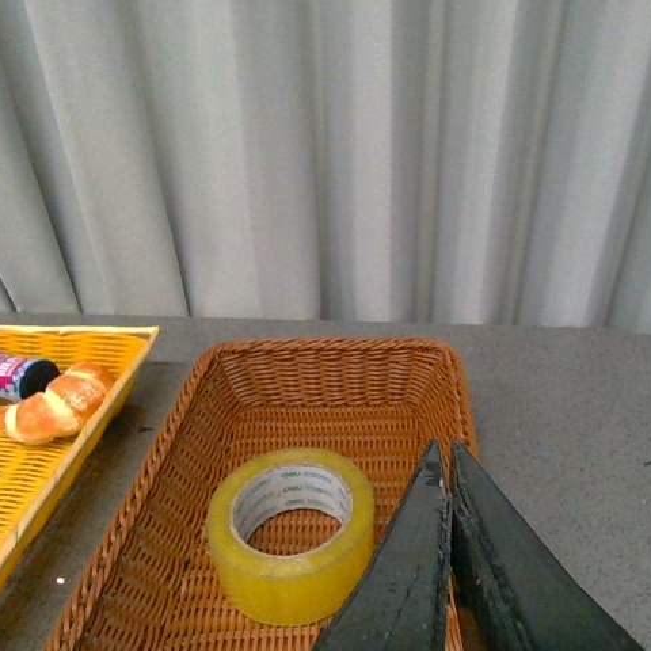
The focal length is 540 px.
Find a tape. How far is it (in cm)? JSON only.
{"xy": [284, 590], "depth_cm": 31.9}
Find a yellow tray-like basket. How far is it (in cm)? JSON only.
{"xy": [10, 484], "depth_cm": 44.5}
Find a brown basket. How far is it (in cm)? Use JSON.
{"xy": [368, 400], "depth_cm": 52.8}
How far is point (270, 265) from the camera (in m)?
0.651
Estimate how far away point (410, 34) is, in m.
0.539
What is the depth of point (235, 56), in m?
0.523
